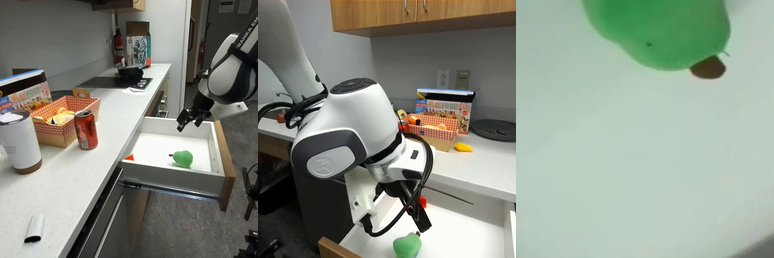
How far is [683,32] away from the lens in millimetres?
241

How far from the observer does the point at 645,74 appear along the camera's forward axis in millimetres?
327

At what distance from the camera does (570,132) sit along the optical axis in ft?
1.136

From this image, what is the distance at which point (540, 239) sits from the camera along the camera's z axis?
0.403 meters

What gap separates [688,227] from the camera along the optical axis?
418 mm

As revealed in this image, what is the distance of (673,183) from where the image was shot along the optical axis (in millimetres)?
387

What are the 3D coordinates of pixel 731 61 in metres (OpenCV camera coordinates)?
(0.043, -0.034, 0.330)

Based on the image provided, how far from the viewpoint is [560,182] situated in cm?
37.2

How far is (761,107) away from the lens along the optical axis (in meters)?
0.355

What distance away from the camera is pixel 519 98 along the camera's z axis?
0.324 meters

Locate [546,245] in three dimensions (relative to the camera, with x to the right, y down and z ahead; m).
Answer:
(-0.065, 0.077, 0.407)

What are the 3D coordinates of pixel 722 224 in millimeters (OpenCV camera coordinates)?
(49, 63, 420)

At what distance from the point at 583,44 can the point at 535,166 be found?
0.288 ft
